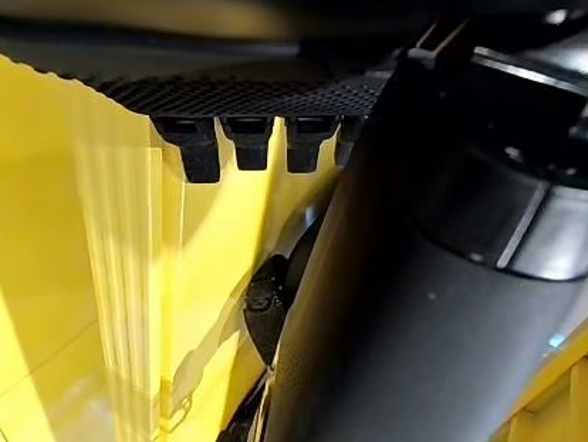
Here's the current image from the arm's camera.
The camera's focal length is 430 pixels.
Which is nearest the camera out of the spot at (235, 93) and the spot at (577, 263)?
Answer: The spot at (577, 263)
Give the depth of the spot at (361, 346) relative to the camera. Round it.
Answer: Approximately 0.07 m
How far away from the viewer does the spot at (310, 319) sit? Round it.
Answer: Approximately 0.07 m
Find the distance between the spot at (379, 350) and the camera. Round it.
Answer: Approximately 0.06 m
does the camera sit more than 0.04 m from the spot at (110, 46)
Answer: Yep
